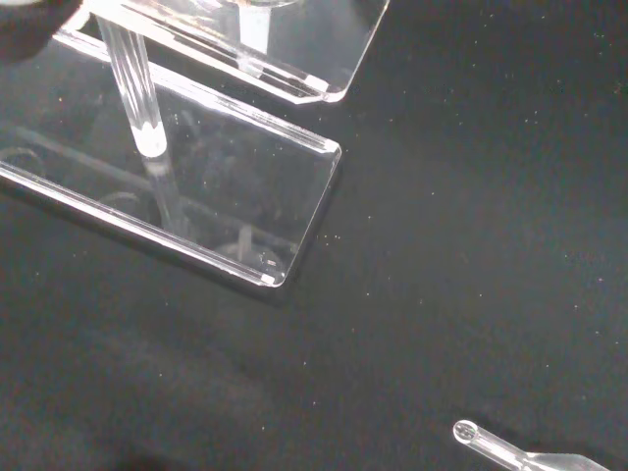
**Question:** Where along the depth axis is the surface at (455, 311), counting from the camera?
**Answer:** 330mm

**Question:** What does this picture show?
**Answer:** Clear, shiny plastic-looking pieces, including flat plates and a rod, sit on or above a dark speckled surface, with another clear object at the bottom right.

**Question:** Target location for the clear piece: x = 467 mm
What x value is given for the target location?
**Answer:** 467 mm

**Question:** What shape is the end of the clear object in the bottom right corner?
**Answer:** Rounded

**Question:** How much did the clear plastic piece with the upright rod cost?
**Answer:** Can't tell from the photo

**Question:** Which of the surface at (82, 28) and the surface at (182, 457) is at the greater distance from the camera?
**Answer:** the surface at (82, 28)

**Question:** Taking depth into account, what's the distance between the surface at (82, 28) and the spot seen at (131, 90)?
**Answer:** 113mm

